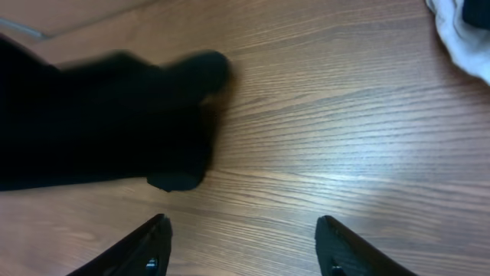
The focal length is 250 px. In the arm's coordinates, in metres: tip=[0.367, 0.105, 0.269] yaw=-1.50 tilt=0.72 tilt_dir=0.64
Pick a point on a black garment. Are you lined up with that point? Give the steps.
Black garment: at (478, 15)
Where the gripper would land if it went straight down: (330, 192)
Offset right in the picture ≈ 0.152 m
Offset up in the picture ≈ 0.172 m
Picture right, in the arm's axes = (cos(yaw), sin(yaw)) = (cos(-1.50), sin(-1.50)) = (0.071, -0.997)
Picture up, in the arm's axes = (-sin(yaw), cos(yaw)) = (0.997, 0.071)
Move = offset right · picture right + offset up · picture up = 0.152 · (0.071, -0.997) + 0.172 · (0.997, 0.071) = (0.182, -0.139) m
Target = tip + move = (0.367, 0.105) + (0.182, -0.139) = (0.549, -0.034) m
Length of the move = √(0.182² + (-0.139)²) = 0.229 m
Lined up (within 0.02 m)? 0.229 ≥ 0.02, so no
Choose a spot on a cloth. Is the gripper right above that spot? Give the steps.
Cloth: at (465, 38)
Where the gripper would land if it went straight down: (330, 192)
Offset right in the picture ≈ 0.149 m
Offset up in the picture ≈ 0.164 m
Picture right, in the arm's axes = (cos(yaw), sin(yaw)) = (cos(-1.50), sin(-1.50)) = (0.071, -0.997)
Picture up, in the arm's axes = (-sin(yaw), cos(yaw)) = (0.997, 0.071)
Move = offset right · picture right + offset up · picture up = 0.149 · (0.071, -0.997) + 0.164 · (0.997, 0.071) = (0.174, -0.137) m
Target = tip + move = (0.367, 0.105) + (0.174, -0.137) = (0.541, -0.032) m
Length of the move = √(0.174² + (-0.137)²) = 0.221 m
Lined up (within 0.02 m)? 0.221 ≥ 0.02, so no
